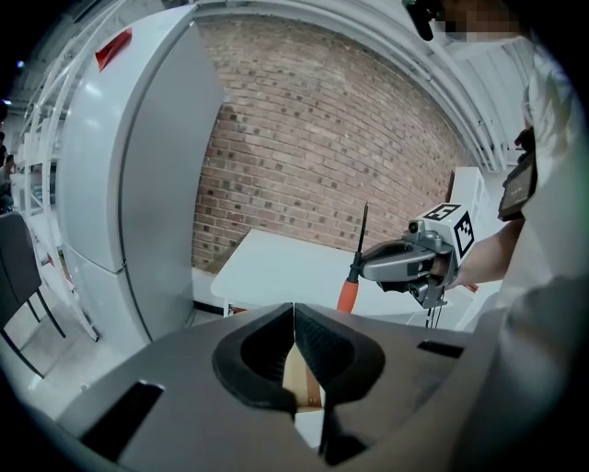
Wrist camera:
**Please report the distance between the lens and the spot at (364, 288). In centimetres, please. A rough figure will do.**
52

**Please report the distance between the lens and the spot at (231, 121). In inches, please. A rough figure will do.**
26

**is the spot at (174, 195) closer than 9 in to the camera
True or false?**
false

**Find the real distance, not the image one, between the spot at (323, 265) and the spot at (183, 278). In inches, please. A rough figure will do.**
33

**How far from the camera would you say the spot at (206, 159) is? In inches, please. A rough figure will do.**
27

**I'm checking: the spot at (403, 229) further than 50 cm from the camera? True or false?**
true

